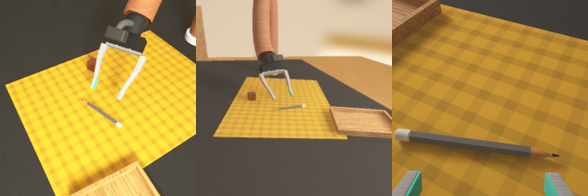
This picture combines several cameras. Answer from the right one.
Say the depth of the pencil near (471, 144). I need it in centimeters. Looks like 16.1 centimeters.
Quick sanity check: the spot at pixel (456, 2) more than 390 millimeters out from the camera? No.
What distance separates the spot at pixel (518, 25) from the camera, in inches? 10.7 inches or so.
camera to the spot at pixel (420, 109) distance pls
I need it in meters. Looks like 0.192 meters.
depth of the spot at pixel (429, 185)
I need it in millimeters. Around 151 millimeters.
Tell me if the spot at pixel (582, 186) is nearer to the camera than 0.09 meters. No.
